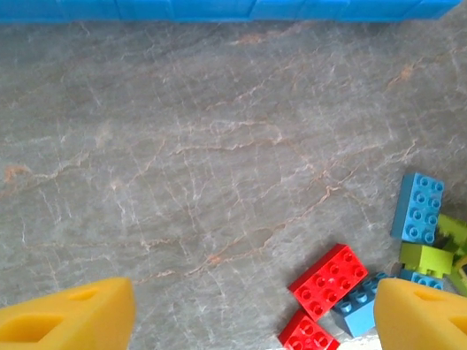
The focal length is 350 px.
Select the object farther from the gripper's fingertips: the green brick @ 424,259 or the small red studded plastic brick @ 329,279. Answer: the green brick
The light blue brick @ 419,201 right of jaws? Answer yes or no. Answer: yes
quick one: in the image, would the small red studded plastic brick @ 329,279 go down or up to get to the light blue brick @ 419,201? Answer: up
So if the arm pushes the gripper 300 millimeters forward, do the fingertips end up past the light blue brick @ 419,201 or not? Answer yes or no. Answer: yes
